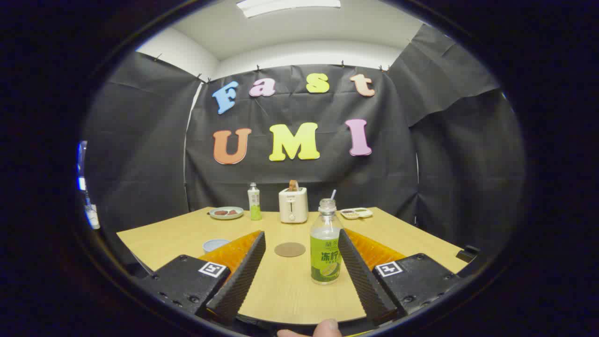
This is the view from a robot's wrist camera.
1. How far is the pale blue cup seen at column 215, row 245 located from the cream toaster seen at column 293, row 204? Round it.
Around 0.44 m.
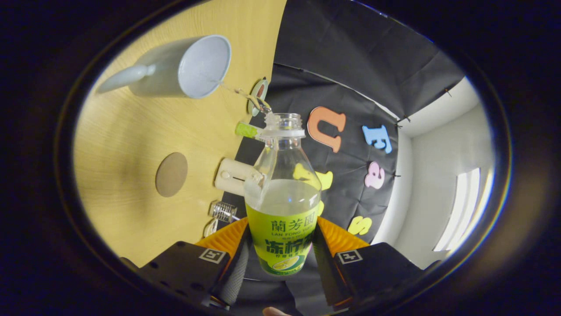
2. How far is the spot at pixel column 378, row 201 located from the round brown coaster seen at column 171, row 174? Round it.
Around 1.35 m.
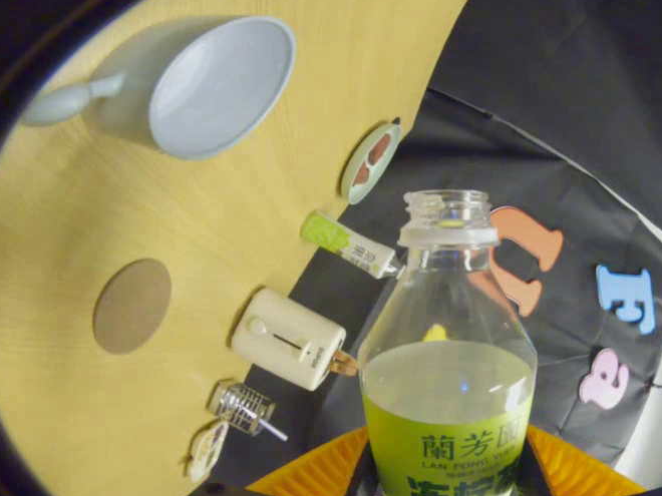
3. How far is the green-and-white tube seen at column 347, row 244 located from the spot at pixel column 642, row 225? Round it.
Around 1.19 m.
